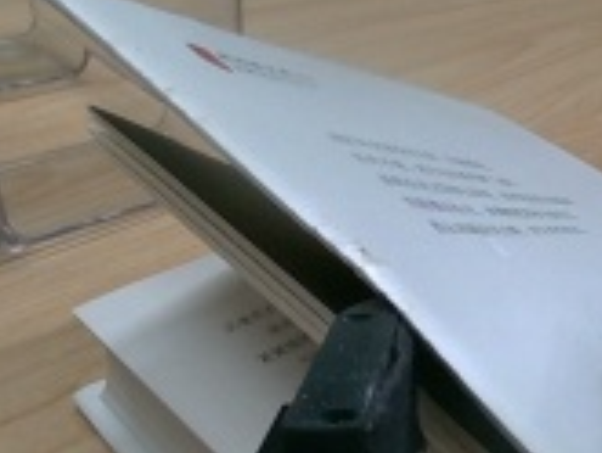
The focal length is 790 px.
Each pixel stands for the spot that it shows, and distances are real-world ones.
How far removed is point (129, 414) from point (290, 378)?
40 millimetres

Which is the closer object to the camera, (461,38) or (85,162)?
(85,162)

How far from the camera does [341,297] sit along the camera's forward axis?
0.114 m

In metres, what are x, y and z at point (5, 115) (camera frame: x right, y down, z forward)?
(-0.103, -0.039, 0.323)

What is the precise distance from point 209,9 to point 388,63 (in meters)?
0.138

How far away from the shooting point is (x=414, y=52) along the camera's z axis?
401 mm

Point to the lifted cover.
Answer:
(472,221)

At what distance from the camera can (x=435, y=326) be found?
0.090m

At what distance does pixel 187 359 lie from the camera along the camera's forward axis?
0.181m

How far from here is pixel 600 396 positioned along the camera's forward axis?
9.1 cm

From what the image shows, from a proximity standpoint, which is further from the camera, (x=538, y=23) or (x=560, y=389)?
(x=538, y=23)

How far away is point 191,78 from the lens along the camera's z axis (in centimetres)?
14.2

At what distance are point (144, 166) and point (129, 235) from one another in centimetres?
11.4

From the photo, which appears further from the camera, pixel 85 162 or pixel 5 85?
pixel 5 85

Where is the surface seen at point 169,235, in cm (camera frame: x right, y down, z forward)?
(-3.9, 0.3, 26.4)

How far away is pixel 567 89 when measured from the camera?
1.235 feet

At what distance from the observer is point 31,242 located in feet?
0.846

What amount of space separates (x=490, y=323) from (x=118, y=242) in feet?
0.600
